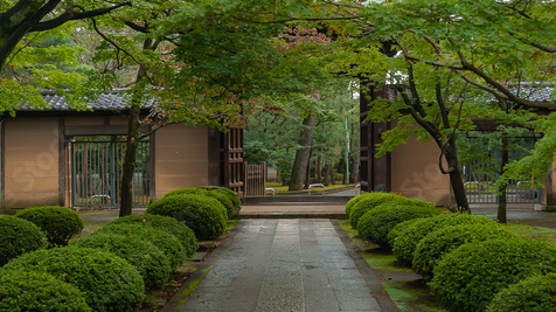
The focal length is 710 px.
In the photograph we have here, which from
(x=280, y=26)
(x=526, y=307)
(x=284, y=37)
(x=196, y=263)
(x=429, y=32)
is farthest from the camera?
(x=284, y=37)

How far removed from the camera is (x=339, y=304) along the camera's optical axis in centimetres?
861

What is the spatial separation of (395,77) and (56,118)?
1381cm

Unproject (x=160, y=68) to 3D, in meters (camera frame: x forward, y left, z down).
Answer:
(11.13, 1.84, -1.37)

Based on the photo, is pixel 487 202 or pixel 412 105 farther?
pixel 487 202

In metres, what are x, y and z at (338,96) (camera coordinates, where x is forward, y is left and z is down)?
(42.04, -3.53, -3.49)

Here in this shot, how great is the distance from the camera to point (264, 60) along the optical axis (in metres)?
10.1

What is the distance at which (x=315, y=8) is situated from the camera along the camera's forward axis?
344 inches

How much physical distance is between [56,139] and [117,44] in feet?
41.1

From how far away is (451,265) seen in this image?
23.1 ft

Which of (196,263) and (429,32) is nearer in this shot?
(429,32)

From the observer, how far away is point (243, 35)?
9.44 meters

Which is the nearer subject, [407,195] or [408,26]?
[408,26]

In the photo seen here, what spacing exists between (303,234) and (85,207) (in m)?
9.62

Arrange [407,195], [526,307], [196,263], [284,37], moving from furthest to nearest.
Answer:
[407,195] → [284,37] → [196,263] → [526,307]

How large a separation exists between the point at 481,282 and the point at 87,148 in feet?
60.1

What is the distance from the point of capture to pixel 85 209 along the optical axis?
2305 cm

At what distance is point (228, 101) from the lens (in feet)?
42.4

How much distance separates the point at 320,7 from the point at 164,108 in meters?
5.67

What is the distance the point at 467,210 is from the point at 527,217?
375 inches

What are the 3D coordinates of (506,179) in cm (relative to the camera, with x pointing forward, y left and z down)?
(1369, -437, 45)

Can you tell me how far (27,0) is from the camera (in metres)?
7.85

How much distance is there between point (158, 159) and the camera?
23.0 metres
